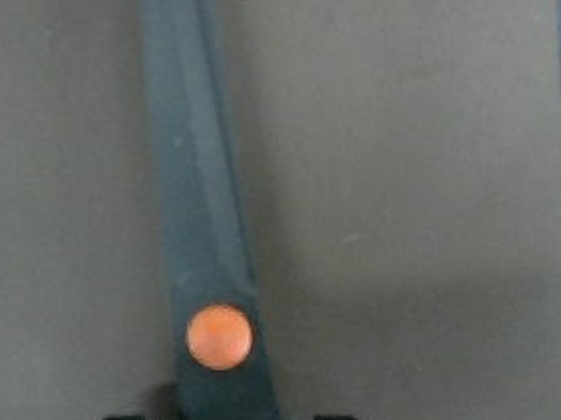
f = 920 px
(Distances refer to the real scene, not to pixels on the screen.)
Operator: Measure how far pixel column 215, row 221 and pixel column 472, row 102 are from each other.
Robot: approx 4.8 cm
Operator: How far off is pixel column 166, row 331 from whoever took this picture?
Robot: Depth: 15.7 cm.
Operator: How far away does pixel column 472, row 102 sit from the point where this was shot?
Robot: About 15.8 cm.
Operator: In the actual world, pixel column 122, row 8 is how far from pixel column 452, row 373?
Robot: My estimate is 8.4 cm.
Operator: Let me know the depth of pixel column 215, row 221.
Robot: The camera is 14.3 cm from pixel column 215, row 221.
